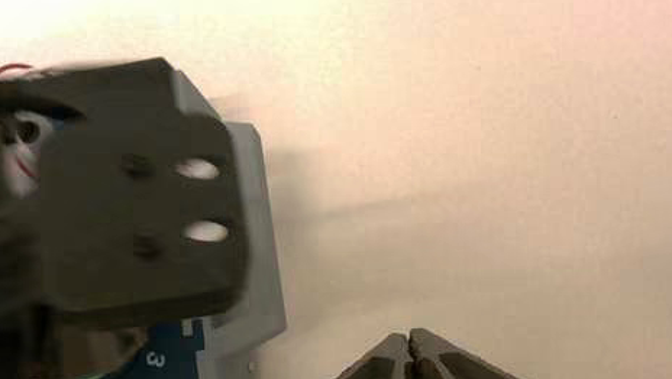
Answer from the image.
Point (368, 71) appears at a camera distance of 0.453 m.
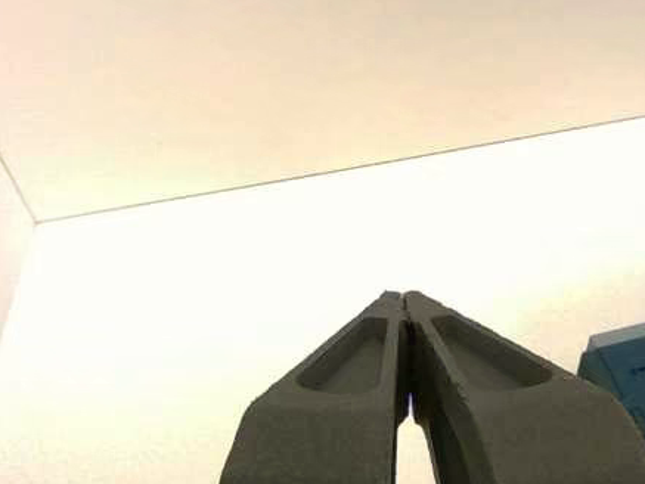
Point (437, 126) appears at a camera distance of 0.688 m.
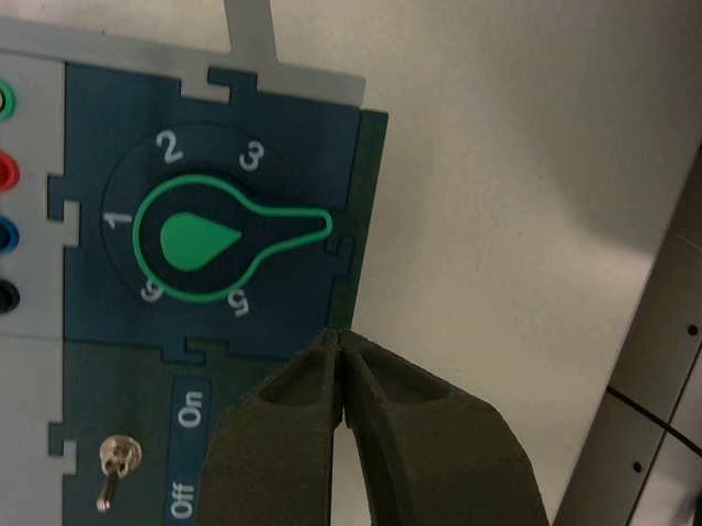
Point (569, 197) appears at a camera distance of 0.290 m.
